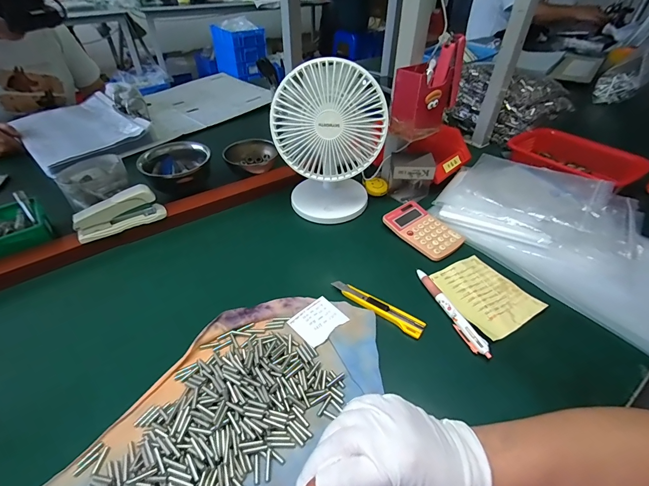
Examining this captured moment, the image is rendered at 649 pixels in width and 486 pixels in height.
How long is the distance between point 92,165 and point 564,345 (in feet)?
2.443

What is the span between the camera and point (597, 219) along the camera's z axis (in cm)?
49.2

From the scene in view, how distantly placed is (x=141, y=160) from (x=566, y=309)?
0.697 meters

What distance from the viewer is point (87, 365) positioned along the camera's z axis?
0.438 m

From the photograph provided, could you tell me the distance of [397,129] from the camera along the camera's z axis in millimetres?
529

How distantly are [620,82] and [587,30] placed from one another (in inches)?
43.48

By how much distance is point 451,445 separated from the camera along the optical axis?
0.251m

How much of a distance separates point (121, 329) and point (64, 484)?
223mm

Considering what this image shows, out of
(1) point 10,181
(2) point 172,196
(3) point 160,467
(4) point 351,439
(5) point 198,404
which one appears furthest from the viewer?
(1) point 10,181

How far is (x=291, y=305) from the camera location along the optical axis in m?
0.440

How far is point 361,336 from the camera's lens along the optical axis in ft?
1.312

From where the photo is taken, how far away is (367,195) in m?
0.610

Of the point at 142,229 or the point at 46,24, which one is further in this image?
the point at 46,24

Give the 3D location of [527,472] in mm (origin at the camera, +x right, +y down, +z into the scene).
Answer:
(152, 172, 250)

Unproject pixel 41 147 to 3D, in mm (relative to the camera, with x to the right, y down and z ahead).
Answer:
(-610, -206, 722)

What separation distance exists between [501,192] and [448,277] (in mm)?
191

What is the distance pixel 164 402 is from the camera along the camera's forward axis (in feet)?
1.133

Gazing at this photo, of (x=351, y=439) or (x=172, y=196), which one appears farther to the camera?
(x=172, y=196)

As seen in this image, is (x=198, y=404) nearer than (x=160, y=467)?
No

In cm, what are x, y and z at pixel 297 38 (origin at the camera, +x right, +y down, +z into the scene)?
(-5.7, -43.0, 70.2)

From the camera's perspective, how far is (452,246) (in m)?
0.510

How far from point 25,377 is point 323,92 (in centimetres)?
53.5

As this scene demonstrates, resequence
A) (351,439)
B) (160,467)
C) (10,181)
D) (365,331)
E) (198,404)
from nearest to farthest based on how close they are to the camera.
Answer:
1. (351,439)
2. (160,467)
3. (198,404)
4. (365,331)
5. (10,181)
